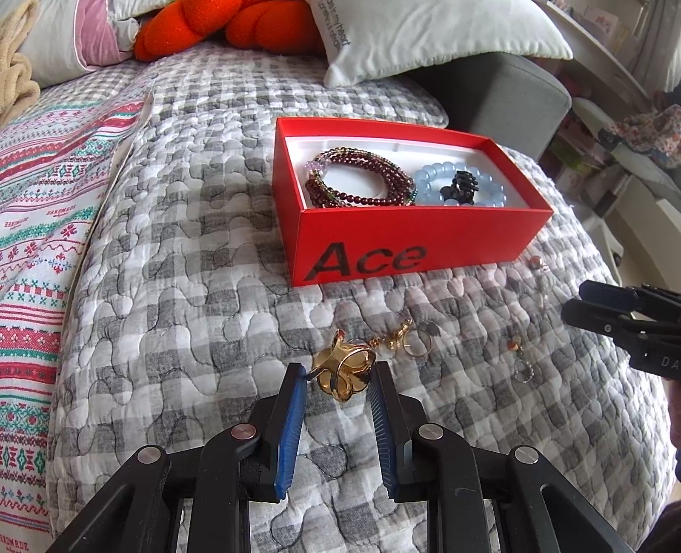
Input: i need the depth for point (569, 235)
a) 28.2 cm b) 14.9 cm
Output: a) 28.2 cm
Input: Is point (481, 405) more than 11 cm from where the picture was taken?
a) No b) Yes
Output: b) Yes
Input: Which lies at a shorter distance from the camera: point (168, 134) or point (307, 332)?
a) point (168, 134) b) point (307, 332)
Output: b) point (307, 332)
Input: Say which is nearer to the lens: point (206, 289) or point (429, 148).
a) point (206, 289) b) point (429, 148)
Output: a) point (206, 289)
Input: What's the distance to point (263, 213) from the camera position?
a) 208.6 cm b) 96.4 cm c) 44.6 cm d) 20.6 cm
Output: d) 20.6 cm
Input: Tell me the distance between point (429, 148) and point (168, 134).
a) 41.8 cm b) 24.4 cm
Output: b) 24.4 cm
